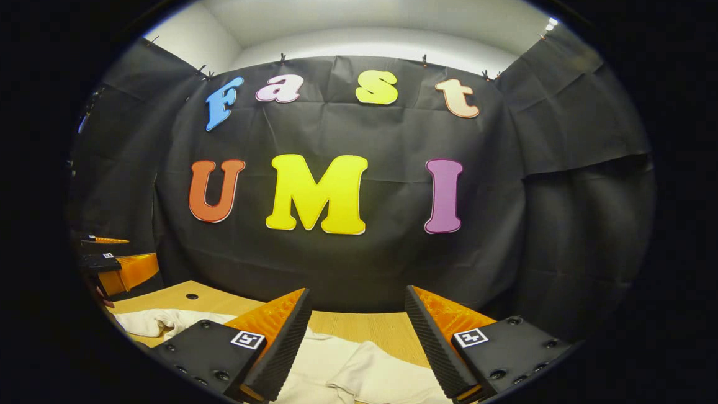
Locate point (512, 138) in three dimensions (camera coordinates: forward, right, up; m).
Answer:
(0.709, 0.752, 0.353)

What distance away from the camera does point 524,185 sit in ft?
2.185

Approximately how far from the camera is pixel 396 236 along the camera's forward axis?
26.44 inches

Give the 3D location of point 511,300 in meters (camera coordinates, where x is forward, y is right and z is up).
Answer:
(0.573, 0.666, -0.491)

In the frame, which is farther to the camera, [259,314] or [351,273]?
[351,273]

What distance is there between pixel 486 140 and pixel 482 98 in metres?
0.318

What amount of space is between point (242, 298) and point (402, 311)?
63.3 centimetres

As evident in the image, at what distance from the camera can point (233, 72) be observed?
726mm

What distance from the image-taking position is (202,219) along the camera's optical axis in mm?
638

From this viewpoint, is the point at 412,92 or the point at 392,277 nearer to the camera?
the point at 392,277

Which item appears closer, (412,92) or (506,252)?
(506,252)

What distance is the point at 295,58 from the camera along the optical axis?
79.6cm

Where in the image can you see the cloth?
[147,323]

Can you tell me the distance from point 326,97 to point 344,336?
1024 mm

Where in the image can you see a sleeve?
(389,378)

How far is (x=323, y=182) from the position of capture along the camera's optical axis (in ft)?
2.266

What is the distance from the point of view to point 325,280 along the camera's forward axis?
652mm

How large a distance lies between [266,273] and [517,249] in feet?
3.391

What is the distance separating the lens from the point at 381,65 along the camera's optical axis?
807 millimetres
